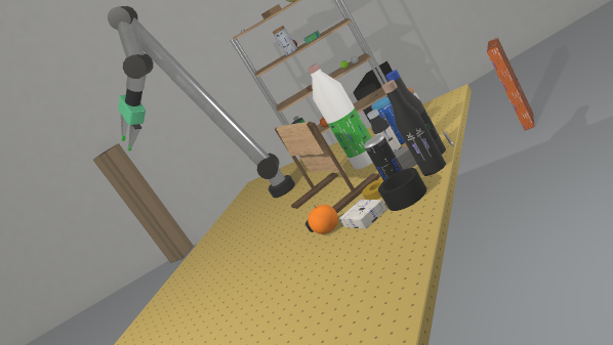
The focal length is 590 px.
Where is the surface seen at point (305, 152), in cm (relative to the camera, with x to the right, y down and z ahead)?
(-0.1, -5.4, 153.9)

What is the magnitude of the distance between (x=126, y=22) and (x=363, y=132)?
72.7 centimetres

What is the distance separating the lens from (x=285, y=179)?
1.835 meters

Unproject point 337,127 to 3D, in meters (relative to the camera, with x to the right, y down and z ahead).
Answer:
(0.086, -0.124, 1.608)

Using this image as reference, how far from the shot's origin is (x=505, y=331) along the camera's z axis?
1711 millimetres

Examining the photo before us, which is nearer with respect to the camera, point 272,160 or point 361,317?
point 361,317

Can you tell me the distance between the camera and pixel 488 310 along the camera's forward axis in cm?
183.8

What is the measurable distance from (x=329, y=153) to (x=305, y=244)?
232 millimetres

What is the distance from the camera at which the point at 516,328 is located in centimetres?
169.7

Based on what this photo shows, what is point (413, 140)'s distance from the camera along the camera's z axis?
1.304 m

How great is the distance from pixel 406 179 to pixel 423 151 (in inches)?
2.99

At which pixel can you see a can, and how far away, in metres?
[382,157], 1.315 metres

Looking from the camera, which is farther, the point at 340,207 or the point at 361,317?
the point at 340,207

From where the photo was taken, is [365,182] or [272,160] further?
[272,160]

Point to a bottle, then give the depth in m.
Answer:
(340, 117), 1.593 m

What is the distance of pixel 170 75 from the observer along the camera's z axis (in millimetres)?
1737

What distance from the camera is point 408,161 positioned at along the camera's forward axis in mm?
1429

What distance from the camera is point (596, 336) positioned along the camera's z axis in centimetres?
149.8

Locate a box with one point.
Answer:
[363,213]

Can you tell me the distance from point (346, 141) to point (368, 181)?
179 millimetres
